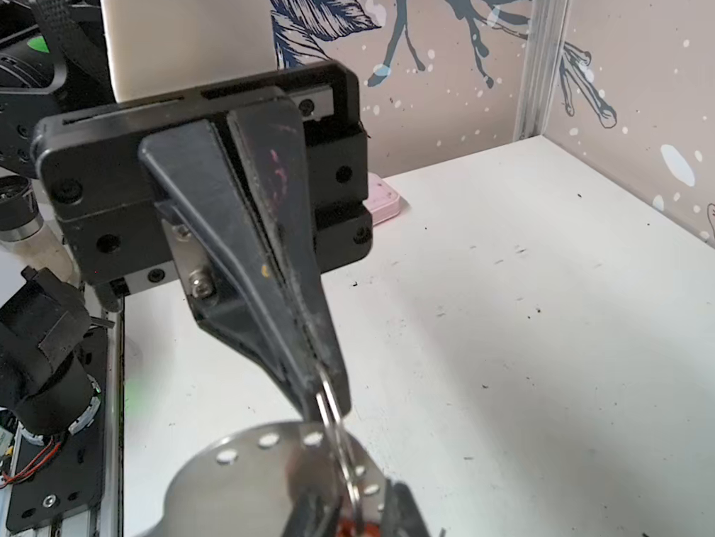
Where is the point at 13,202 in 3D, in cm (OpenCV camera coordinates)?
(-38.8, -7.1, 53.2)

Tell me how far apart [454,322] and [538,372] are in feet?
0.327

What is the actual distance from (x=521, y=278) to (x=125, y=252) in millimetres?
513

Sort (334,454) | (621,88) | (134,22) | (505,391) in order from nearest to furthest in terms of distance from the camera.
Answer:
1. (334,454)
2. (134,22)
3. (505,391)
4. (621,88)

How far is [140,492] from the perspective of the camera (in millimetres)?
422

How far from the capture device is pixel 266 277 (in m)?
0.110

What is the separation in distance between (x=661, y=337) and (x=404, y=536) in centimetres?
53.4

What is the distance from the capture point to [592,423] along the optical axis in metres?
0.447

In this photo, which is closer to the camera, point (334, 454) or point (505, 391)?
point (334, 454)

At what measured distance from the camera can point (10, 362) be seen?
0.373 metres

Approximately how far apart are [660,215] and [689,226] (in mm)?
48

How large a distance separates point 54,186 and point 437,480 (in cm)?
37.7

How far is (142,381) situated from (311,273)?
45.9cm

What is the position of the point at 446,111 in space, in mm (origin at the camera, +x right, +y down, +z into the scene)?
(155, -259, 824)

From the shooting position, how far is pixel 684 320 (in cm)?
52.5

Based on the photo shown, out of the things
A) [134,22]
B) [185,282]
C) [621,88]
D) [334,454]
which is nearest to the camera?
[334,454]

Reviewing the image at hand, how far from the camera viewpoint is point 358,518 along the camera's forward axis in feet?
0.322

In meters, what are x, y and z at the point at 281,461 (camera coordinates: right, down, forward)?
(-0.016, 0.038, 0.104)

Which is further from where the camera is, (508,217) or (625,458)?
(508,217)

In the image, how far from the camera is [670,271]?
1.904ft

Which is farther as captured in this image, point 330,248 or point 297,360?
point 330,248

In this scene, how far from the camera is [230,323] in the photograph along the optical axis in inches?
5.66

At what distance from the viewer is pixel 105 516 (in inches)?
16.09
